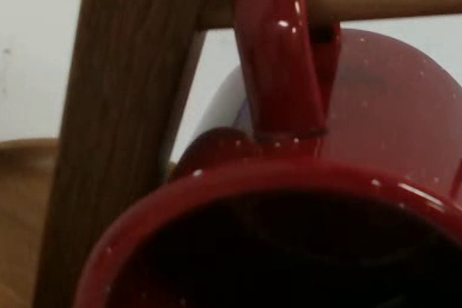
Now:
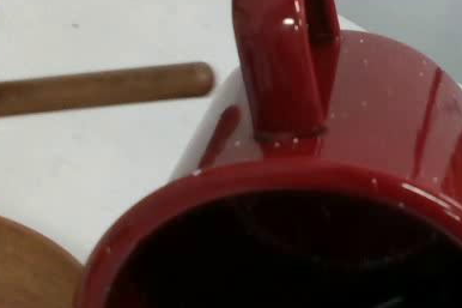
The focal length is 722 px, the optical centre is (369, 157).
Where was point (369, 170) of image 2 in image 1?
moved
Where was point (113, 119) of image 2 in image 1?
hidden
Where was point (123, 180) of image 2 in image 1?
hidden
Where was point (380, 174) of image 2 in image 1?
moved
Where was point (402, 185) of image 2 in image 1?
moved
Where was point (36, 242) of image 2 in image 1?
hidden
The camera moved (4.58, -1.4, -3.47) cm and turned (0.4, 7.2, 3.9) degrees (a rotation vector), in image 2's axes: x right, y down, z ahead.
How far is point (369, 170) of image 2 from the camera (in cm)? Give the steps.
In image 1: it moved, so can't triangulate
Estimated depth: about 12.3 cm
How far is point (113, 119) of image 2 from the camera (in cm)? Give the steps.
In image 1: hidden, so can't triangulate
Estimated depth: about 41.0 cm
